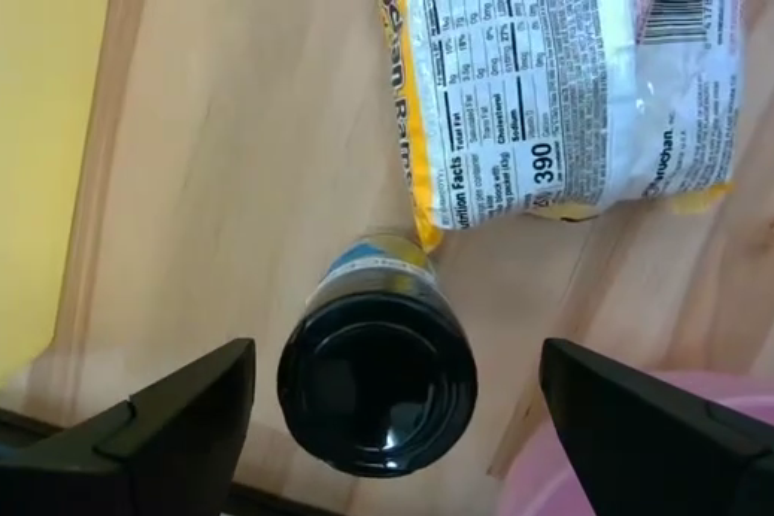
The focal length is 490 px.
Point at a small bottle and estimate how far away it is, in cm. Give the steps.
Position in the image: (378, 366)
Edge pixels: (282, 407), (457, 321)
Apparent size = sqrt((457 - 282)**2 + (407 - 321)**2) = 195 px
True size ~ 4.0 cm
Distance from the camera = focal length * true size / apparent size = 490 * 4.0 / 195 = 10.1 cm
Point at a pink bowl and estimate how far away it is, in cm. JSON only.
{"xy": [543, 494], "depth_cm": 14.2}
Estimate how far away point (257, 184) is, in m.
0.199
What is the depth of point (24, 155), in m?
0.166
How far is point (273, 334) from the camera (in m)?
0.213
